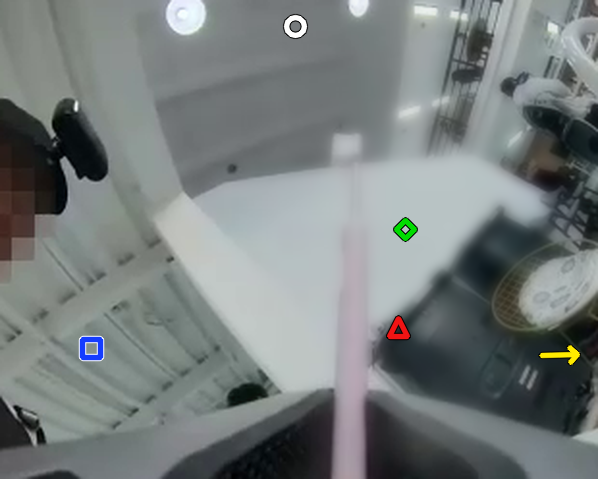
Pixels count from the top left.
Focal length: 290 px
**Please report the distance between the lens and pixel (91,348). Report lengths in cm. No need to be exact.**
212 cm

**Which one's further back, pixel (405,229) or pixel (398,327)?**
pixel (405,229)

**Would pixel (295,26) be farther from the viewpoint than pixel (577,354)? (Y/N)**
Y

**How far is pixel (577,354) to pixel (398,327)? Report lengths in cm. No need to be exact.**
92 cm

